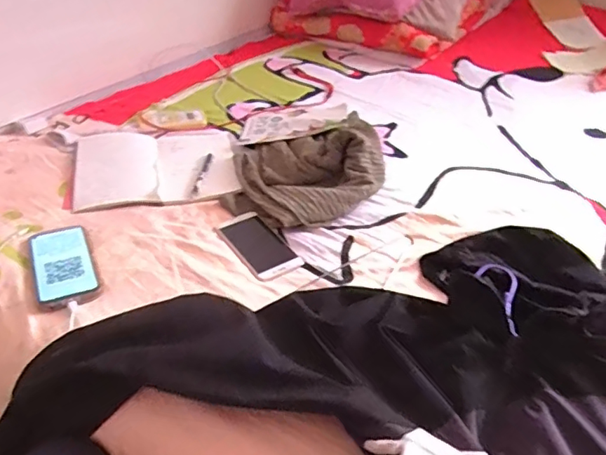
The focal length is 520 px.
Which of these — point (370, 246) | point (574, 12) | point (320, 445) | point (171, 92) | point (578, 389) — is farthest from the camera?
point (574, 12)

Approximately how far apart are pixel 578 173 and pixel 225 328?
739 mm

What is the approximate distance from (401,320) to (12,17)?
0.915 meters

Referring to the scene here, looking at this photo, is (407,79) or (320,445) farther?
(407,79)

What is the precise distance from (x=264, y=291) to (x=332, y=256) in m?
0.121

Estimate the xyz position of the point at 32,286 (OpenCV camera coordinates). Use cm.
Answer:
(-34.9, 7.6, 67.7)

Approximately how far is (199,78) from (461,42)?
2.325ft

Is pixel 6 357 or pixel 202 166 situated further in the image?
pixel 202 166

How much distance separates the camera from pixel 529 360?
1.910ft

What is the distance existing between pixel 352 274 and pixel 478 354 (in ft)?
0.682

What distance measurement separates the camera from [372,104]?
1.122 metres

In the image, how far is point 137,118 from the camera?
40.64 inches

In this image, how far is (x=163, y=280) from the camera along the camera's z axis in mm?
707

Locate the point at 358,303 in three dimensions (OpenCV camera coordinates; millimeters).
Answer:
(66, 91, 625)

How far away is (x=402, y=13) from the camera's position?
1.297 meters

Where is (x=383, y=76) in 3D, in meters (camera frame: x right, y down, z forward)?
(0.194, -0.364, 1.265)

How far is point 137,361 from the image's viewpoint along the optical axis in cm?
54.9

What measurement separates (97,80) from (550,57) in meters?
1.106

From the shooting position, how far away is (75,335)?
1.984 ft

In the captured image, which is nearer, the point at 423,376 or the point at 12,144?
the point at 423,376

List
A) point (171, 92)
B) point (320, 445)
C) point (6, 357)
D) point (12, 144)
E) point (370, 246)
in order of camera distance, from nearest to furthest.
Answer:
point (320, 445) → point (6, 357) → point (370, 246) → point (12, 144) → point (171, 92)

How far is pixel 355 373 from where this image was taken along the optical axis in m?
0.549

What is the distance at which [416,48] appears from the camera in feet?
4.245
